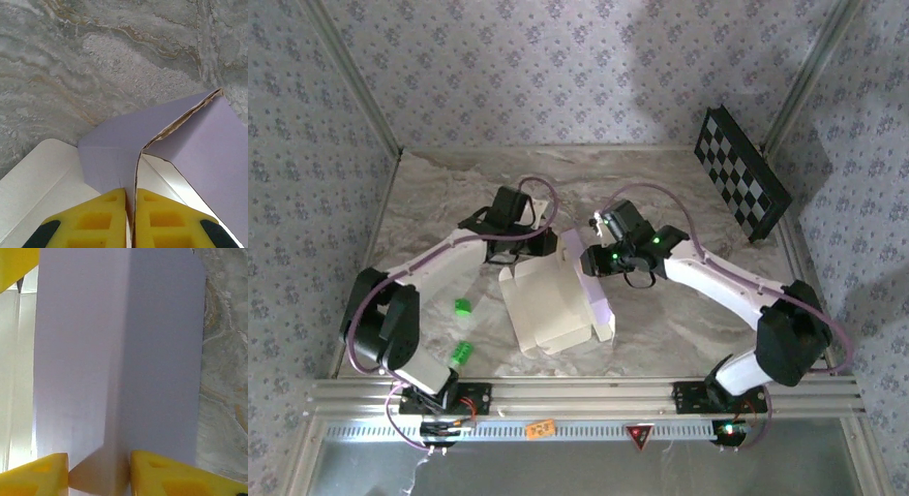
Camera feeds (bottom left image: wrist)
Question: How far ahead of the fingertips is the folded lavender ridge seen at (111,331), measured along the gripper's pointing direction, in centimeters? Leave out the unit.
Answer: 1.4

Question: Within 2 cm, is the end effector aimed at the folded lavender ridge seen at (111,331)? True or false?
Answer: false

